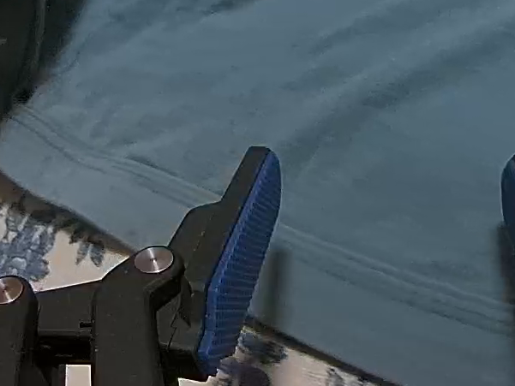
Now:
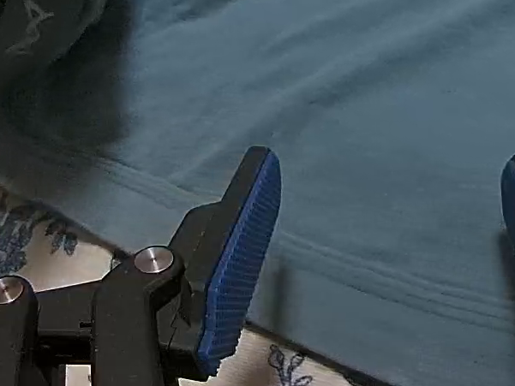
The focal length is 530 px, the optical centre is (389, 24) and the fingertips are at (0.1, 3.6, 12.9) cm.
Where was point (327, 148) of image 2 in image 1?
[382, 154]
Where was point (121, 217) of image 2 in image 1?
[154, 225]
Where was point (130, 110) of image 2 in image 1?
[159, 109]
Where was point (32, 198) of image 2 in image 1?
[53, 202]
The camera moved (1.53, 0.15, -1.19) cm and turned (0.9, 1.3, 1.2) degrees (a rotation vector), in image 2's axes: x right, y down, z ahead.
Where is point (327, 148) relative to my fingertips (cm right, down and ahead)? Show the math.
Match in image 1: (382, 154)
Lens distortion: small
With the camera's turn undone = (382, 154) rotated by (-0.9, -1.3, -1.2) degrees = (373, 163)
Shift in x = 373 - 327 = 46 px
Pixels from centre = 373 - 389 = -16 px
Depth = (focal length * move right - pixels from centre * move ahead) / shift = (530 * 1.53 - (-16) * (-1.19)) / 46 = (810.9 - 19.04) / 46 = 791.86 / 46 = 17.2 cm
Right of the camera = (x - centre x) * depth / focal length = (327 - 389) * 17.2 / 530 = -2.0 cm
Down from the camera = (y - centre y) * depth / focal length = (148 - 24) * 17.2 / 530 = 4.0 cm
From the fingertips = (right, down, depth) - fingertips = (-2.0, 4.0, 17.2) - (0.1, 3.6, 12.9) = (-2.1, 0.4, 4.3) cm
Between the fingers? no
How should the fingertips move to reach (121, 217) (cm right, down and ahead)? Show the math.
Match in image 1: (154, 225)
Lens distortion: too large to triangulate
Depth by eye ≈ 15.3 cm
Right of the camera ≈ -9.0 cm
Down from the camera ≈ 6.5 cm
From the fingertips = (right, down, depth) - fingertips = (-9.0, 6.5, 15.3) - (0.1, 3.6, 12.9) = (-9.1, 2.9, 2.4) cm
Between the fingers? no
